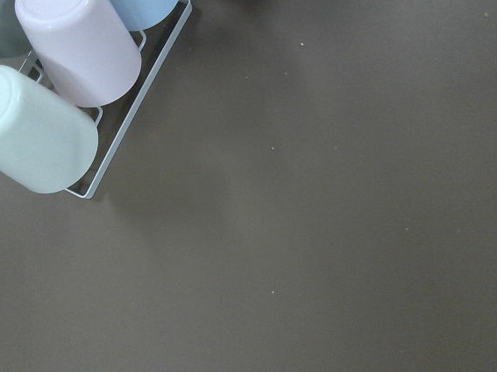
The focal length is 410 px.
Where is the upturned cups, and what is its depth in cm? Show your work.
Pixel: (75, 34)
Endpoints: (39, 58), (116, 12)
Size in the image = √((116 - 39)² + (58 - 12)²) = 90 px
Real size ≈ 6.4 cm
Depth = focal length × real size / size in the image = 410 × 6.4 / 90 = 29.2 cm
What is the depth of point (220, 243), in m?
0.384
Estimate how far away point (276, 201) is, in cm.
38.6
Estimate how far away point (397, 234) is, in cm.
37.1
